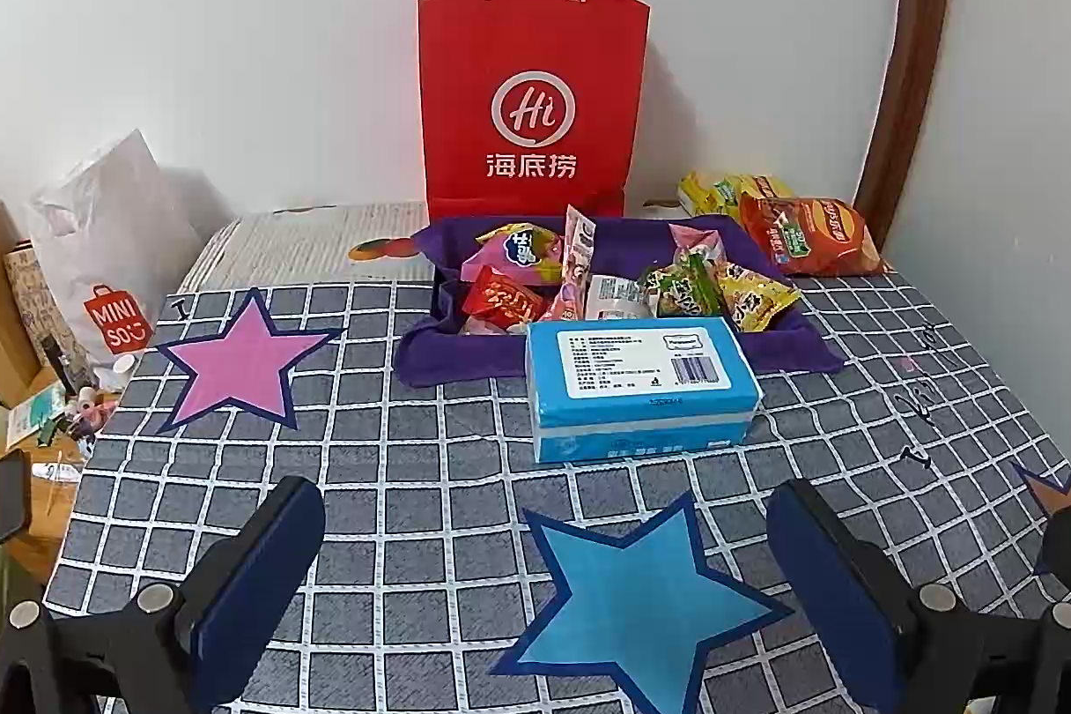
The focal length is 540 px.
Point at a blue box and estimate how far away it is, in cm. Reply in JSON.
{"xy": [645, 386], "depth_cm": 34.8}
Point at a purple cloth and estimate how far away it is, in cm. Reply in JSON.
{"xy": [434, 354], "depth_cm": 40.9}
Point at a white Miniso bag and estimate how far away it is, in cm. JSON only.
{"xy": [112, 235], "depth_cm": 45.9}
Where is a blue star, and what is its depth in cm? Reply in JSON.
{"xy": [640, 609], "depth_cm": 27.6}
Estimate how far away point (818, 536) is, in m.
0.09
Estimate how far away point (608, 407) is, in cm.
33.8
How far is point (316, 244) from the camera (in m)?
0.58
